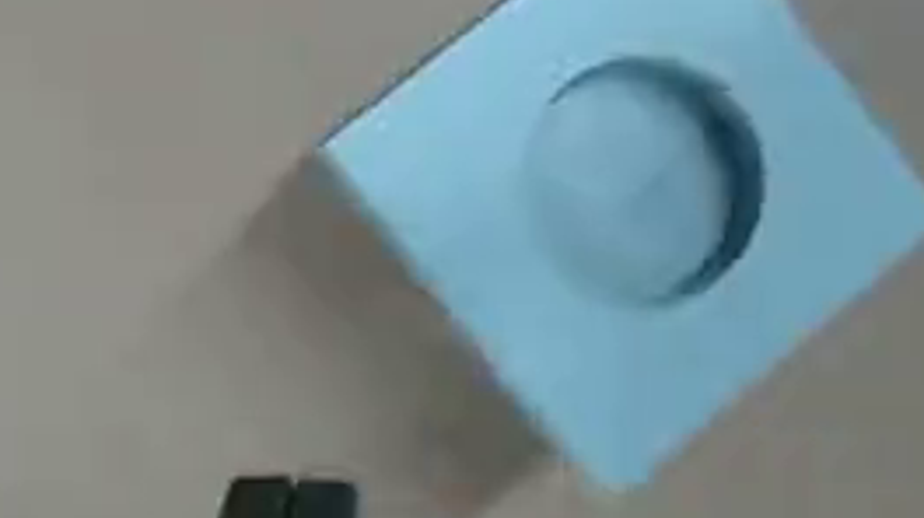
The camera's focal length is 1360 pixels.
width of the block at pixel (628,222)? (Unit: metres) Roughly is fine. 0.09 metres
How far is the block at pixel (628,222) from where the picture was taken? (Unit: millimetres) 285 millimetres
